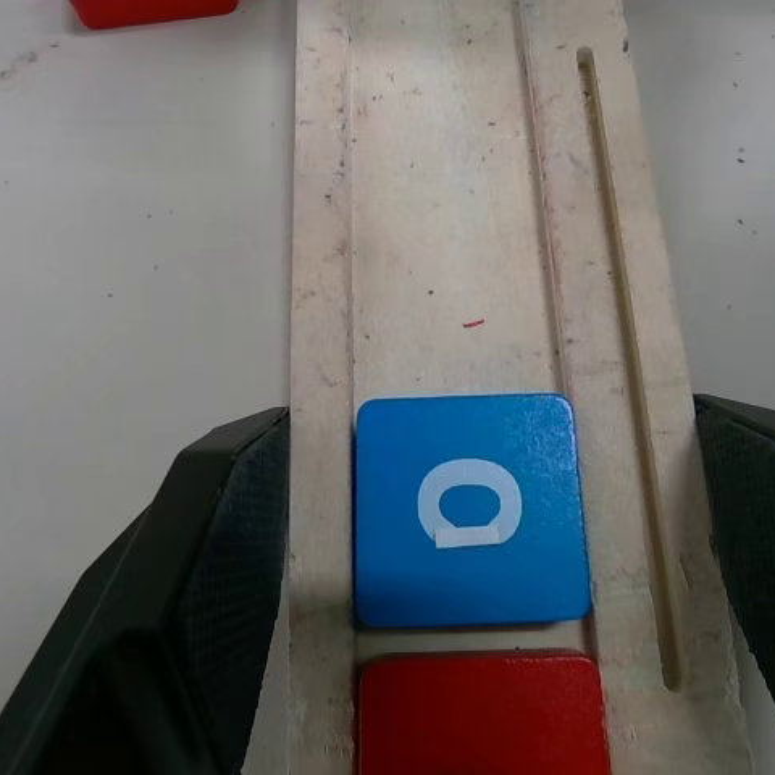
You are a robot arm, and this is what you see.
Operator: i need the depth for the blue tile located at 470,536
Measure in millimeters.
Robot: Maybe 88 mm.
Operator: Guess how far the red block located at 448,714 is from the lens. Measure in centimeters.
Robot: The red block located at 448,714 sits about 8.2 cm away.
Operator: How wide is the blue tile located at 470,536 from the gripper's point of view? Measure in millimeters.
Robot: About 32 mm across.
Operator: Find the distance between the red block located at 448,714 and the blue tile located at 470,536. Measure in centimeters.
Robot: Around 2.3 cm.
